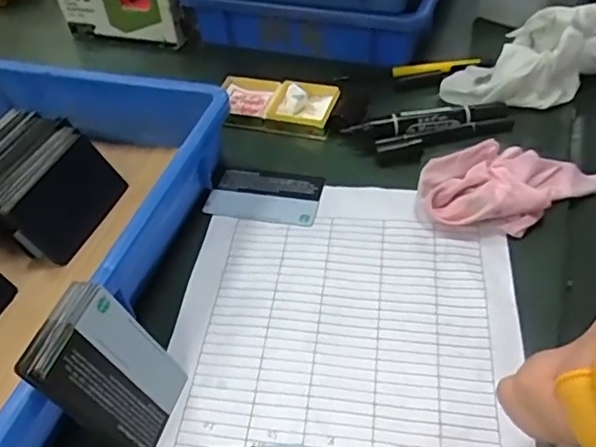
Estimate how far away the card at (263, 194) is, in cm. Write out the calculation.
Opposite edges: (210, 192), (318, 204)
Real size ≈ 8.3 cm
Apparent size = √((318 − 210)² + (204 − 192)²) = 109 px
Focal length ≈ 570 px
Distance from the camera = focal length × real size / apparent size = 570 × 8.3 / 109 = 43.4 cm
